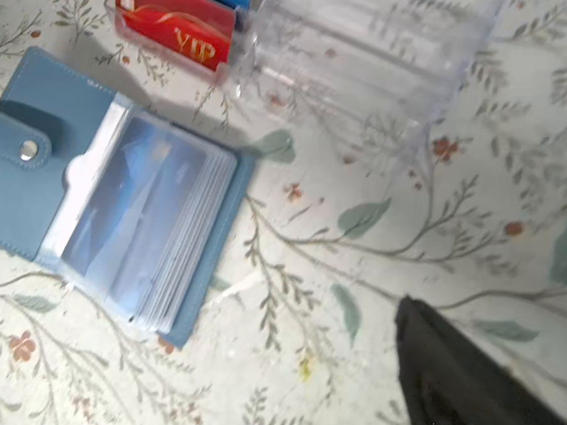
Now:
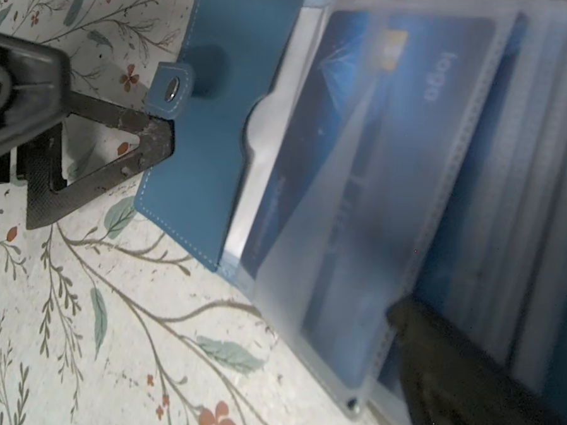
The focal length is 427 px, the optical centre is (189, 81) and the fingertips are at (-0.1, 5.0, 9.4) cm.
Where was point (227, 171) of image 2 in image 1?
[50, 196]
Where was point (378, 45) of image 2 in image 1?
[158, 148]
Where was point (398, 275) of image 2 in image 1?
[157, 262]
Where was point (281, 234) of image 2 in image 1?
[93, 242]
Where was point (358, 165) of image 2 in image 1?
[144, 209]
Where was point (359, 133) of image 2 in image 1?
[147, 193]
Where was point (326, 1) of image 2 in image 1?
[128, 105]
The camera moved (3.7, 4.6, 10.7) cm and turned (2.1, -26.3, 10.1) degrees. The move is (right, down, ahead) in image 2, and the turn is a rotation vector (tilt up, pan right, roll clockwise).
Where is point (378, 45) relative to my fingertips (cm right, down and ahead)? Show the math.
In image 1: (158, 148)
Lens distortion: small, but non-square pixels can throw off triangulation
Depth ~ 12.2 cm
Right of the camera = (x - centre x) * depth / focal length = (378 - 189) * 12.2 / 427 = 5.4 cm
Down from the camera = (y - centre y) * depth / focal length = (45 - 81) * 12.2 / 427 = -1.0 cm
From the fingertips = (right, down, depth) - fingertips = (5.4, -1.0, 12.2) - (-0.1, 5.0, 9.4) = (5.5, -6.0, 2.8) cm
If I closed now, would that point be between the fingertips? no
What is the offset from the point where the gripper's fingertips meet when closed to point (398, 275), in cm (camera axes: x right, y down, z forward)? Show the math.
In image 1: (157, 262)
Lens distortion: small, but non-square pixels can throw off triangulation
Depth ~ 10.0 cm
Right of the camera ~ 4.9 cm
Down from the camera ~ 4.3 cm
From the fingertips = (right, down, depth) - fingertips = (4.9, 4.3, 10.0) - (-0.1, 5.0, 9.4) = (5.0, -0.7, 0.6) cm
If I closed now, would that point be between the fingertips? no
